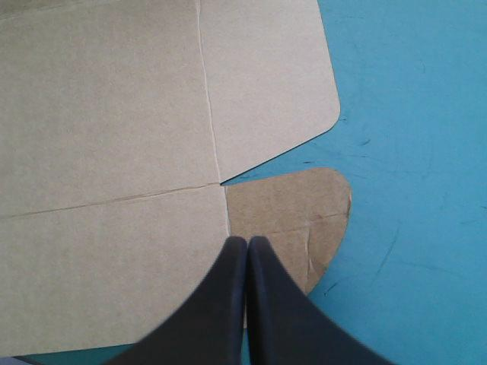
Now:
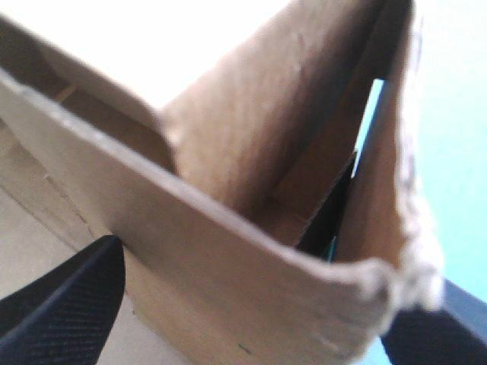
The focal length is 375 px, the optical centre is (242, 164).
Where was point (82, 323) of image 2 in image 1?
on the gripper
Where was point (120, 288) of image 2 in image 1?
on the gripper
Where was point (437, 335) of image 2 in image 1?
on the gripper
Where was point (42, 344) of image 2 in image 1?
on the gripper
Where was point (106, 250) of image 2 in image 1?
on the gripper
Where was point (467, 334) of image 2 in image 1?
on the gripper
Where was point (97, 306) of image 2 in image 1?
on the gripper
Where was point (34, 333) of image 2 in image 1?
on the gripper
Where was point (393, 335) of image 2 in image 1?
on the gripper
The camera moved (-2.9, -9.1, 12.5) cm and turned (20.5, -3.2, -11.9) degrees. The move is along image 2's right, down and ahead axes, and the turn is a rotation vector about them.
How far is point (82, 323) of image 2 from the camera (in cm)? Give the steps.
In image 1: it moves with the camera, so can't triangulate
Depth ≈ 9.4 cm
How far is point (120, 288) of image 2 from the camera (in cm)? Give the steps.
In image 1: it moves with the camera, so can't triangulate
Depth ≈ 11.8 cm
